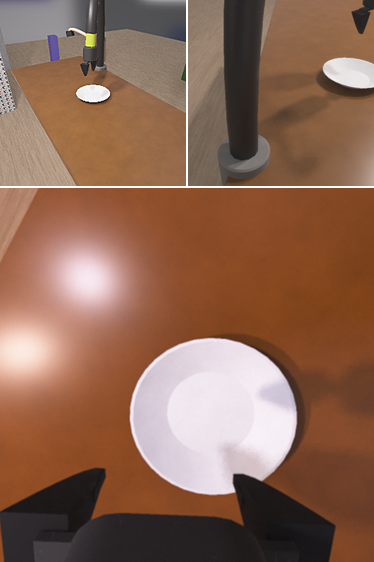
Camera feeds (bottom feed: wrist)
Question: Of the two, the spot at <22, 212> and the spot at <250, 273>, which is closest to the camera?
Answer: The spot at <250, 273>.

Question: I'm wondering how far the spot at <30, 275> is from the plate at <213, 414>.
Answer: 24.7 cm.

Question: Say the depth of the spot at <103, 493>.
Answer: 33.3 cm.

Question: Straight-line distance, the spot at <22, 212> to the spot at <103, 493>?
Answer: 110.2 cm.

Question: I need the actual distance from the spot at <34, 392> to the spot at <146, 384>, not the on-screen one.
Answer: 14.1 cm.

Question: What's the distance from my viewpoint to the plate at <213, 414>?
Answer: 29.8 cm.

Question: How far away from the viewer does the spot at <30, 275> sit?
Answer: 28.5 cm.

